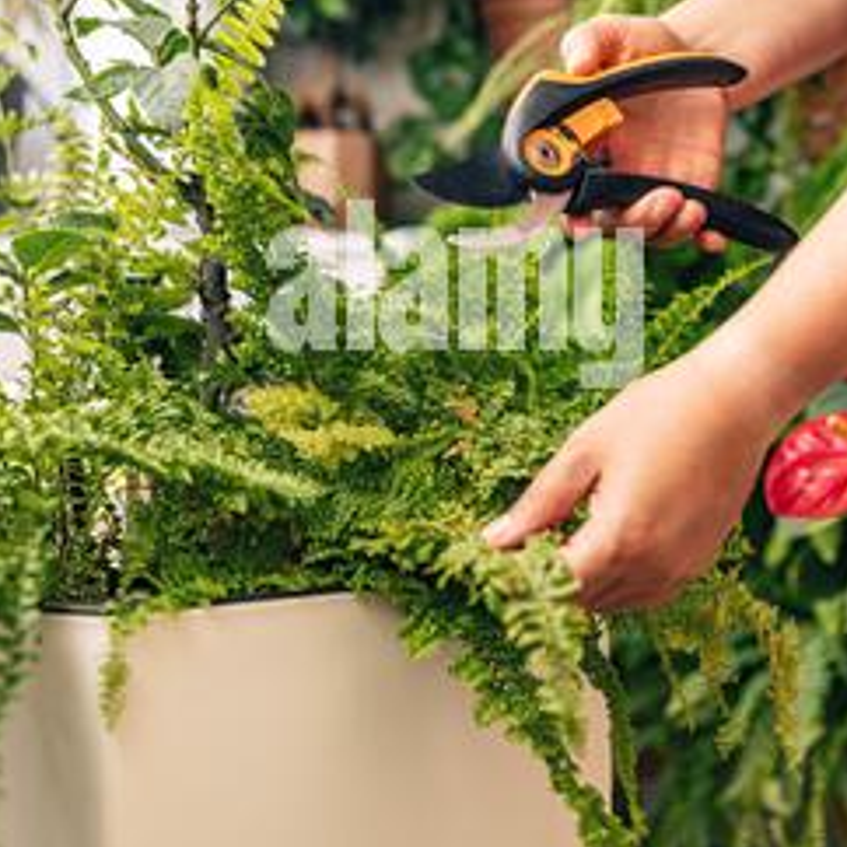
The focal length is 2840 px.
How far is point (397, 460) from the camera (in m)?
1.324
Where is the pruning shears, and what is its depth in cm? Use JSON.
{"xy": [572, 162], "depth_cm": 142.6}
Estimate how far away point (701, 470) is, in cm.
122.8
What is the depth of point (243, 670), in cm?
123.8
